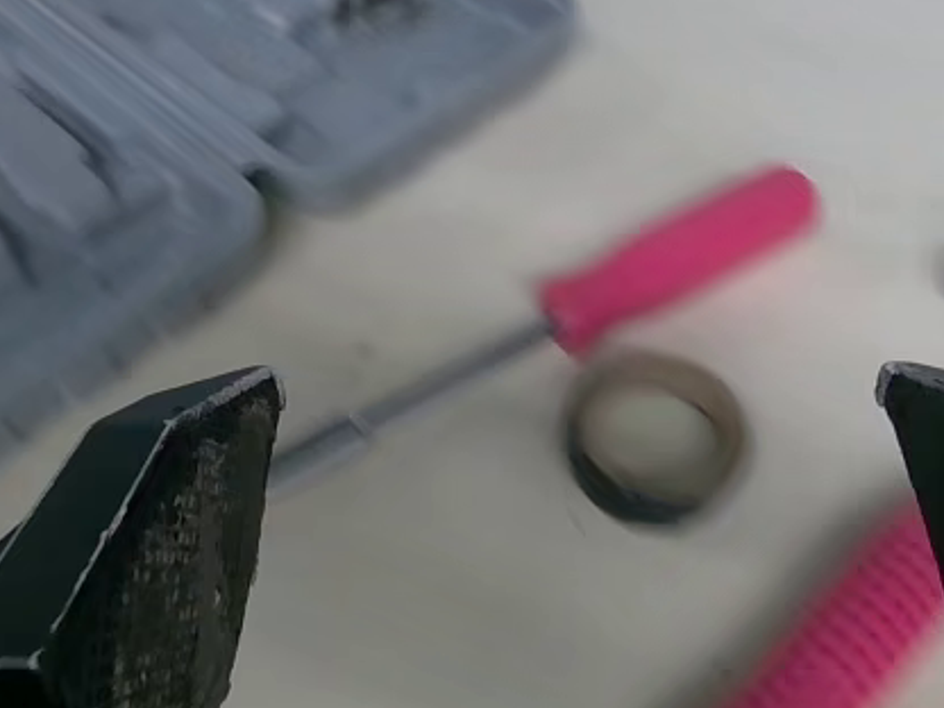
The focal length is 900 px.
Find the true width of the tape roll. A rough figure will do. 4 centimetres
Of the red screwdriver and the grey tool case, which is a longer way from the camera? the grey tool case
